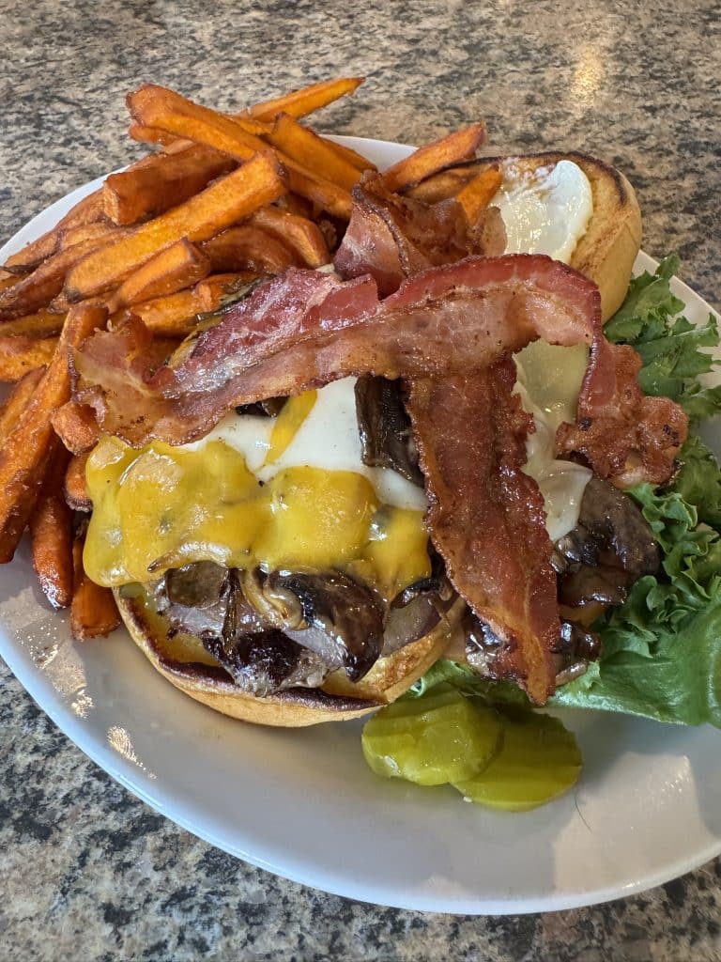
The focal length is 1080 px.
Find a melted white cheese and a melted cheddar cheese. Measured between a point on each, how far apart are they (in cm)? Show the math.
Melted white cheese: pixel (316, 444), depth ≈ 27.8 cm
Melted cheddar cheese: pixel (242, 517), depth ≈ 27.4 cm
Difference across the image ≈ 2.6 cm
Depth difference = 27.8 - 27.4 = 0.4 cm
Straight-line distance = √(difference across the image² + depth difference²) = √(2.6² + 0.4²) = 2.6 cm
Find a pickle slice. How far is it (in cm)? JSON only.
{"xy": [432, 737], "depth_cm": 29.7}
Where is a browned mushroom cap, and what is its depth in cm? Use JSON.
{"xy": [386, 427], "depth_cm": 27.6}
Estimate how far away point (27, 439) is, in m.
0.310
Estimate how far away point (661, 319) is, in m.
0.355
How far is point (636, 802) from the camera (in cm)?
28.7
